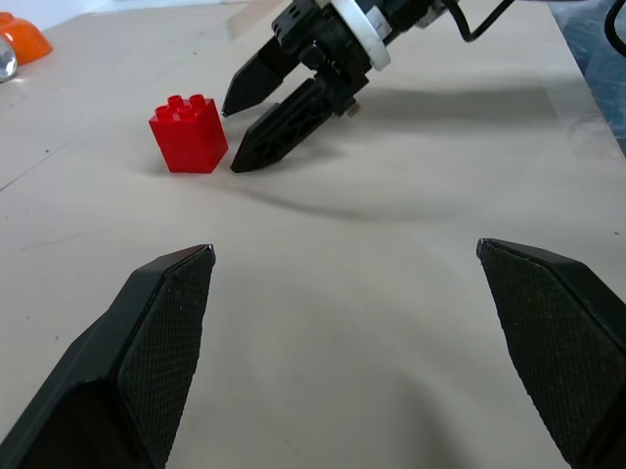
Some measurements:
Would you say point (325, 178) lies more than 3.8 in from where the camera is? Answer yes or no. yes
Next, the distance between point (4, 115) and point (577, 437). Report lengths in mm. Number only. 482
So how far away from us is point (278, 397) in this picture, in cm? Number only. 13.0
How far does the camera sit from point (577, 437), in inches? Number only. 2.6
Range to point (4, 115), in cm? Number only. 36.7
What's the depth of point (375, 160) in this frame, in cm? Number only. 23.8
